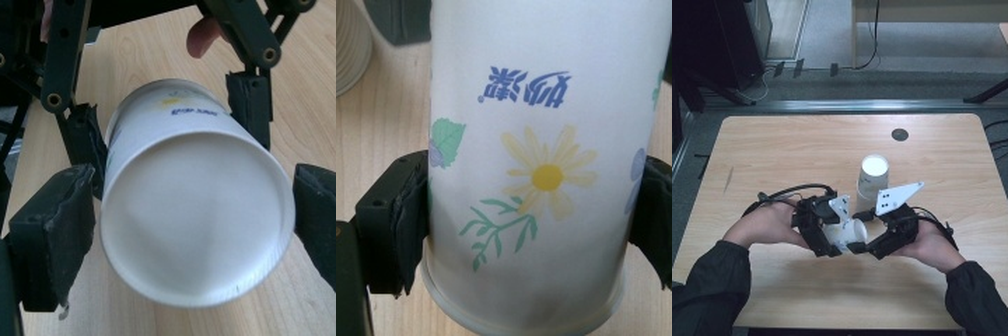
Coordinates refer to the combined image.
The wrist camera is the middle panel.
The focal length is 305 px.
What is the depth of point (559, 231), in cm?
6.0
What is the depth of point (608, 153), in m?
0.057
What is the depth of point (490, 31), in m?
0.050
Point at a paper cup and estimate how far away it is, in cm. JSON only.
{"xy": [541, 140], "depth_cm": 5.4}
